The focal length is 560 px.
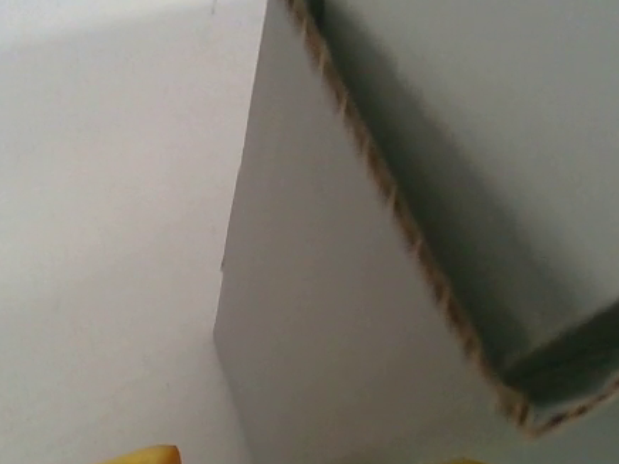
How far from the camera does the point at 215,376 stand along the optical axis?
134mm

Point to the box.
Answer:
(322, 352)

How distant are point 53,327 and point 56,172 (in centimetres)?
4.1

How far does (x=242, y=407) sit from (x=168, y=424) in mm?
18

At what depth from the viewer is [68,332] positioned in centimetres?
13.0

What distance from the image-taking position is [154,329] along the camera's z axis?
0.442 feet

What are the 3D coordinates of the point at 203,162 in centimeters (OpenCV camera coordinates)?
(-3.0, -1.9, 15.5)

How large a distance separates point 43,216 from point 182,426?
63 mm

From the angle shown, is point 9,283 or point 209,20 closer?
point 9,283

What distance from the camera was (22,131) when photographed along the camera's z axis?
0.146 meters

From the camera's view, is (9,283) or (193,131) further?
(193,131)

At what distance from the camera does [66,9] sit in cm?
16.4

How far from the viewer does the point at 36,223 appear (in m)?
0.138

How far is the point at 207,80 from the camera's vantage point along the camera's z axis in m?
0.166

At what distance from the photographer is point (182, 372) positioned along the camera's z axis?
0.435 feet

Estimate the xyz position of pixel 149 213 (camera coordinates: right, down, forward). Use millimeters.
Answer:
(-42, -5, 146)
